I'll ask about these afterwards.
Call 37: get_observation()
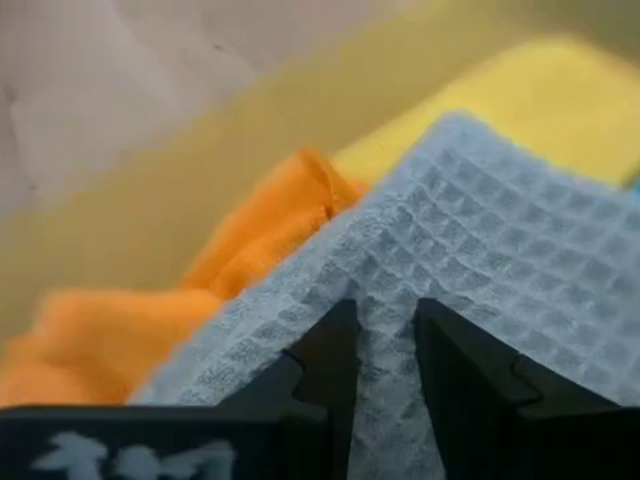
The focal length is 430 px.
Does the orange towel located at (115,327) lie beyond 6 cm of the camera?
yes

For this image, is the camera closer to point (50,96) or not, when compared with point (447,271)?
no

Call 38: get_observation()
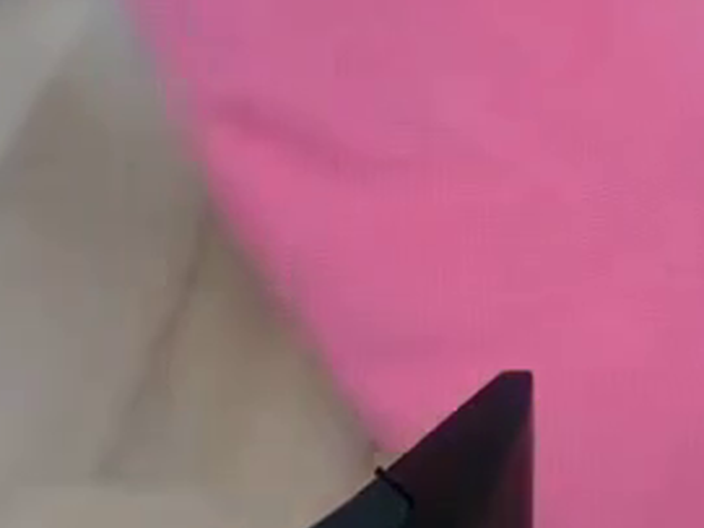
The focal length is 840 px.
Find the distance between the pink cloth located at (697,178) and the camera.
19.9 cm

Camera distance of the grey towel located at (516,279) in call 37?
11.3 cm

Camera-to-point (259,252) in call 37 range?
13.9 cm

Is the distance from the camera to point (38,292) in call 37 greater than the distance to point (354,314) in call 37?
yes

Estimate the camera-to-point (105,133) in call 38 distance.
26.0 cm

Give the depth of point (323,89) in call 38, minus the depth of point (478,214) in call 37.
11.7 cm

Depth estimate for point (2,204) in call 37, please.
23.6 cm

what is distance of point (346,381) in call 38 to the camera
19.0 cm

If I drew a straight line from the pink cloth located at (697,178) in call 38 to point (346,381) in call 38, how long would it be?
9.9 cm

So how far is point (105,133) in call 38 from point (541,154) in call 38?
12.6 cm

